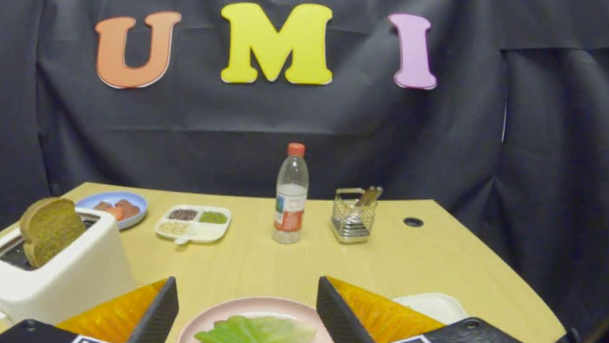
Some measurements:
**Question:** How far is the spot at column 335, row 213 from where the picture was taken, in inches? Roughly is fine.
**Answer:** 25

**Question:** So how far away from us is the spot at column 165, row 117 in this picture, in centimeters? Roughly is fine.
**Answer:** 81

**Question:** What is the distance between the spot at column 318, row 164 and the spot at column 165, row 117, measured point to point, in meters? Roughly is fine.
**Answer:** 0.53

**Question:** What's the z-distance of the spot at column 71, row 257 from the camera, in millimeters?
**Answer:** 196

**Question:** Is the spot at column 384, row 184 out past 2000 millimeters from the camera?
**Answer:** No

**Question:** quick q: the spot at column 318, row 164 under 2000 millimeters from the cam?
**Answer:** Yes

